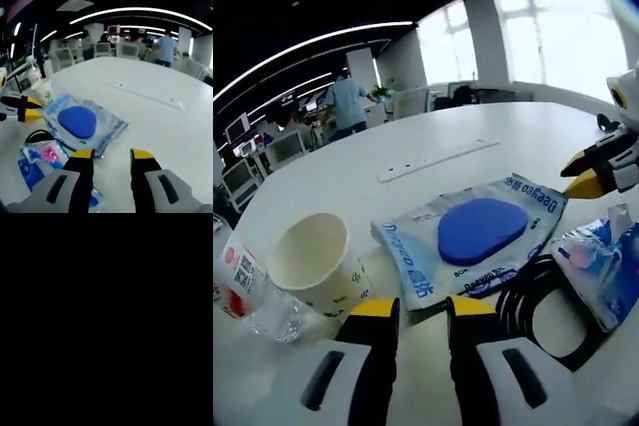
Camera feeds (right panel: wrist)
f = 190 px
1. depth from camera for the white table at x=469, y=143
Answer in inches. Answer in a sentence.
The z-distance from the camera to the white table at x=469, y=143 is 16.6 inches.
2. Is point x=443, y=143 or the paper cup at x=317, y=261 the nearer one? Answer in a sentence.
Of point x=443, y=143 and the paper cup at x=317, y=261, the lower depth value goes to the paper cup at x=317, y=261.
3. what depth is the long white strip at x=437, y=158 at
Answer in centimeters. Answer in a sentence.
The camera sees the long white strip at x=437, y=158 at a depth of 37.4 centimeters.
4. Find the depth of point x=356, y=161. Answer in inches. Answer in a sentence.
Point x=356, y=161 appears at a camera distance of 17.7 inches.
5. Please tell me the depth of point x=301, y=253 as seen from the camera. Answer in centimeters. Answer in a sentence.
The estimated depth of point x=301, y=253 from the camera is 12.8 centimeters.
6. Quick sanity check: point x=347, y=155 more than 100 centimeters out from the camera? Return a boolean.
false
